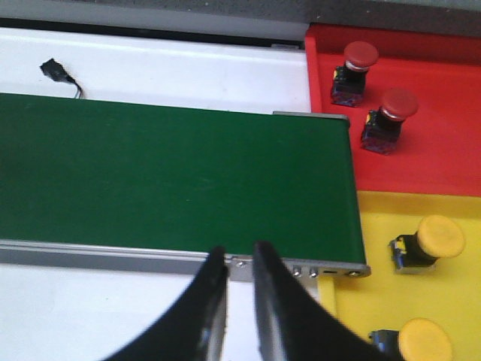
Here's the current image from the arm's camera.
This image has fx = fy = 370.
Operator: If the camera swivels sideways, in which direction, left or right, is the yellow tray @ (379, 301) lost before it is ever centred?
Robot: Left
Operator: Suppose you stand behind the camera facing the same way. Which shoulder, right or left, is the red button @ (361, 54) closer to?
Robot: Right
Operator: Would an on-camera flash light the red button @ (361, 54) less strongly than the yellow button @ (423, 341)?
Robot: Yes
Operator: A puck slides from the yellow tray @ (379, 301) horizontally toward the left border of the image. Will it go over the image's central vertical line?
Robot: Yes
